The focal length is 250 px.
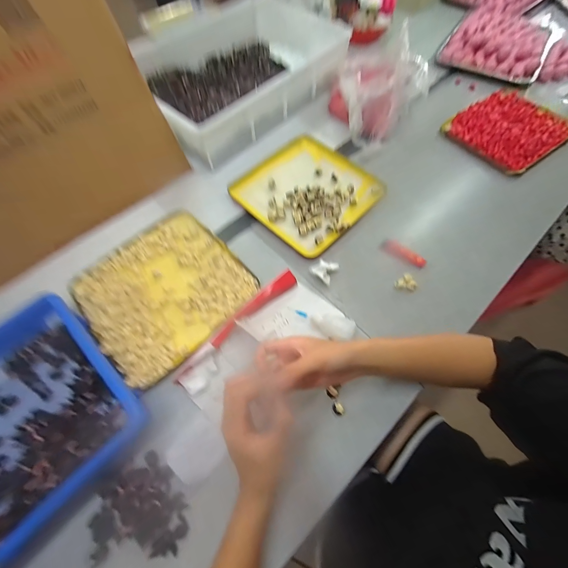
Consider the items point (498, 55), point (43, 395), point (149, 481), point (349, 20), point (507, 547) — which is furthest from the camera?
point (349, 20)

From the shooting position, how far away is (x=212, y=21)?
69.9cm

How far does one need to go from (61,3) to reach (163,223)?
0.293 meters

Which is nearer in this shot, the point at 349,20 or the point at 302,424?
the point at 302,424

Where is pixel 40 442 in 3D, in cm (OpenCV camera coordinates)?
(-30.7, 20.0, 31.9)

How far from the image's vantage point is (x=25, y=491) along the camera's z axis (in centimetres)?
29.2

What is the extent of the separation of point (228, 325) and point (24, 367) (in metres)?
0.302

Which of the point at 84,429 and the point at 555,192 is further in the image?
the point at 555,192

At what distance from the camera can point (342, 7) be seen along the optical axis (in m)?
0.730

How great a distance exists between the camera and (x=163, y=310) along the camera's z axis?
41.1cm

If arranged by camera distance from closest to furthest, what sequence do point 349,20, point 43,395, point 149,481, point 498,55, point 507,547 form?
point 507,547
point 149,481
point 43,395
point 498,55
point 349,20

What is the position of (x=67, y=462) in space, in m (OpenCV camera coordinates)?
(-0.265, 0.218, 0.308)

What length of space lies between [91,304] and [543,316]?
153.0 cm

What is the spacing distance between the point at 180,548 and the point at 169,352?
8.85 inches

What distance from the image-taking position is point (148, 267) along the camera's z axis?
44.2 centimetres

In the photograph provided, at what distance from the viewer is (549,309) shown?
1012 millimetres

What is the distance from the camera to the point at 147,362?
1.206 ft

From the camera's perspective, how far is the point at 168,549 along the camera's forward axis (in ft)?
0.934

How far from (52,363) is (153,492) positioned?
0.785ft

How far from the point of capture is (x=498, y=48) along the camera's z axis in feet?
2.084

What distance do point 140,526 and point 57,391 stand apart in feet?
0.691

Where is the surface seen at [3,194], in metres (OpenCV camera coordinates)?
(-0.426, -0.136, 0.383)
